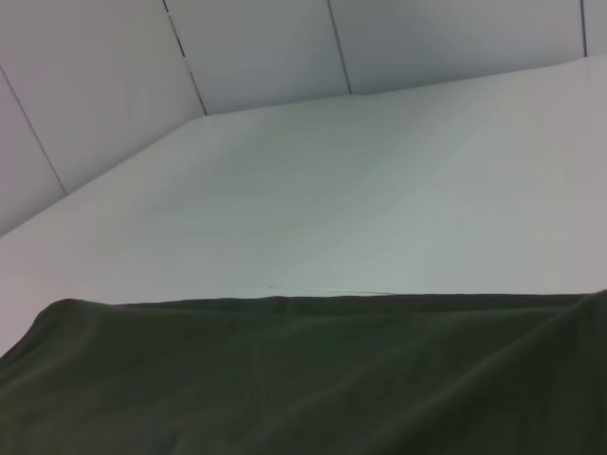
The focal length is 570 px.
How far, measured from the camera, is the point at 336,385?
15.07 inches

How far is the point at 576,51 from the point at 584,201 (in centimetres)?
43.4

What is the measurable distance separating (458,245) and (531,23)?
1.658 ft

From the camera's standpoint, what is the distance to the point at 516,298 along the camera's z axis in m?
0.404

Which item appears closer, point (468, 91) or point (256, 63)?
point (468, 91)

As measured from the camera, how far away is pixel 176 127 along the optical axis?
1245mm

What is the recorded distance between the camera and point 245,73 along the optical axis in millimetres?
1162

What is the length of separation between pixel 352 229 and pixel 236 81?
27.75 inches

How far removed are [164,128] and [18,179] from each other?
0.332 meters

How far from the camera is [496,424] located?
1.034ft

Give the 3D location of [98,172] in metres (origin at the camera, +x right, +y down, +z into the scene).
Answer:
(-0.399, -0.107, 1.095)

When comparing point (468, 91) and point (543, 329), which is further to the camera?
point (468, 91)

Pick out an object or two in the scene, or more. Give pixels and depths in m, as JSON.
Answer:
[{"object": "shirt", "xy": [303, 380], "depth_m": 0.398}]

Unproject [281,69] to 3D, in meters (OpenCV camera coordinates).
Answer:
(-0.053, -0.309, 1.111)

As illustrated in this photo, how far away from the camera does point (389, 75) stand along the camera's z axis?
3.270 ft

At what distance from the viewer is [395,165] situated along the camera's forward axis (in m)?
0.700

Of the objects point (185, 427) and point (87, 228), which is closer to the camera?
point (185, 427)

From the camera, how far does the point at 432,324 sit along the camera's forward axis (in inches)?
16.06
